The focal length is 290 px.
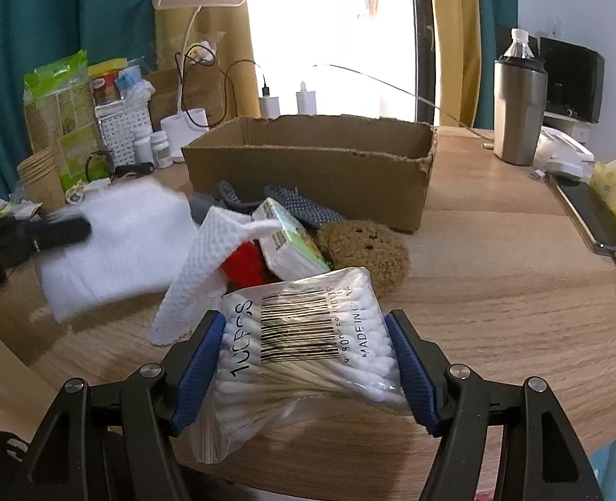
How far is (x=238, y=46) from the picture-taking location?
0.53m

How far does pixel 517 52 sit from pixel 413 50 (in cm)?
92.5

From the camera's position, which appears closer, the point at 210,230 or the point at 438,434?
the point at 438,434

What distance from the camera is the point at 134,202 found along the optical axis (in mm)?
168

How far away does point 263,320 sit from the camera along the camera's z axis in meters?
0.11

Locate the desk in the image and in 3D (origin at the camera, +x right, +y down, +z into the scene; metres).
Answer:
(517, 282), at (0.160, 0.027, 0.175)

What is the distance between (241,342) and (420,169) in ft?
0.55

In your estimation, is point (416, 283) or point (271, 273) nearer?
point (271, 273)

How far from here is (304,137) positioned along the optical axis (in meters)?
0.34

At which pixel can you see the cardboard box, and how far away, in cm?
(308, 165), 22.5 cm

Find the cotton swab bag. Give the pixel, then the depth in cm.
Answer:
(303,352), 9.4 cm

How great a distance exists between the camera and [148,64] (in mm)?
530

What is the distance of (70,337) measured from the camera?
0.541 feet

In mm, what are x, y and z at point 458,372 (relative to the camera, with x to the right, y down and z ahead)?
(45, 37, 71)

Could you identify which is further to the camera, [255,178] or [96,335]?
[255,178]

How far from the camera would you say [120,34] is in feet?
1.50

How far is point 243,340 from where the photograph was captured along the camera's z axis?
0.10m

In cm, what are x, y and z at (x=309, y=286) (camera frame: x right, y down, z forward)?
(0.1, 1.5, 12.3)

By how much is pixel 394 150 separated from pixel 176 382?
311mm

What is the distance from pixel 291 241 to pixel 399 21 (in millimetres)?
1735
